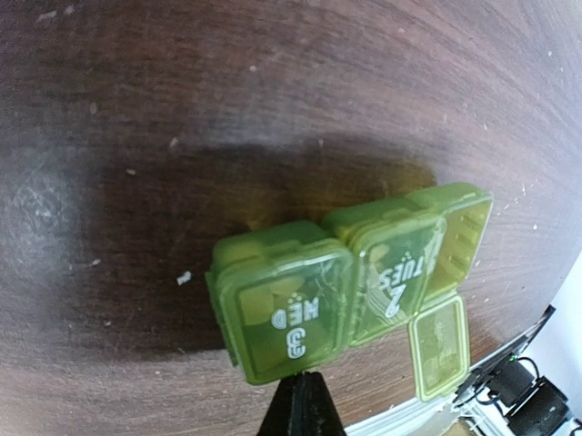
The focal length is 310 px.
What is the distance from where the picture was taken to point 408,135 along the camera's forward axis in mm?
85

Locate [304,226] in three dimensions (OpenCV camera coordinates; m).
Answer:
(0.001, 0.000, 0.075)

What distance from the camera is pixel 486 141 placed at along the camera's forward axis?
104 mm

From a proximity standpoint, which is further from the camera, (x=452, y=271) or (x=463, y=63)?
(x=452, y=271)

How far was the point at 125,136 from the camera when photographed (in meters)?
0.054

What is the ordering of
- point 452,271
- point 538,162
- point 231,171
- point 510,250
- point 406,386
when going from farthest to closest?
point 406,386
point 510,250
point 538,162
point 452,271
point 231,171

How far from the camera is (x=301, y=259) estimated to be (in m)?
0.062

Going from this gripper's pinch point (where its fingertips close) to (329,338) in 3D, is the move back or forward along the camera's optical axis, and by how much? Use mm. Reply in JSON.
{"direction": "back", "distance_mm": 19}

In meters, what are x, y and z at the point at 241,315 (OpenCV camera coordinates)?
(-0.012, 0.018, 0.061)

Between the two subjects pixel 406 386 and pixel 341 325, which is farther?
pixel 406 386

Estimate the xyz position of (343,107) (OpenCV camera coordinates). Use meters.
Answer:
(0.011, -0.030, 0.072)

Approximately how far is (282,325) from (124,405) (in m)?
0.083

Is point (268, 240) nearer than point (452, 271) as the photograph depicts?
Yes

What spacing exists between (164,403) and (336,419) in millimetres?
75

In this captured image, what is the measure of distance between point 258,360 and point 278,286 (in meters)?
0.022

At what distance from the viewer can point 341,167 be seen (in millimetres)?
81

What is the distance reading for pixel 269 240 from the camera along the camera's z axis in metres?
0.070

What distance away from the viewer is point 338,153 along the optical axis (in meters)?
0.078

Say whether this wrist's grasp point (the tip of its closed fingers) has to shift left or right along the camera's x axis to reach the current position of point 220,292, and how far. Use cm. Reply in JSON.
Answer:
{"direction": "left", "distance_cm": 1.7}

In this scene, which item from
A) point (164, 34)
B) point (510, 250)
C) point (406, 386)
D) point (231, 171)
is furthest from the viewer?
point (406, 386)

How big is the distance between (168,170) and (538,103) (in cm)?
16.0

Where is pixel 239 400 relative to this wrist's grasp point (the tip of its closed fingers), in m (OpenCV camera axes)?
(-0.027, 0.023, 0.025)

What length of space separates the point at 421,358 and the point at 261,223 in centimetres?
7.7

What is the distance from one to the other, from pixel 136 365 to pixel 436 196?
10.8cm

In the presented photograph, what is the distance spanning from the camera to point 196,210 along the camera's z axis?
0.069 meters

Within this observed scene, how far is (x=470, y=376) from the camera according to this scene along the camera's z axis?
32.7 centimetres

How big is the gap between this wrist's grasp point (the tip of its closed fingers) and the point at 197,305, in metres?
0.044
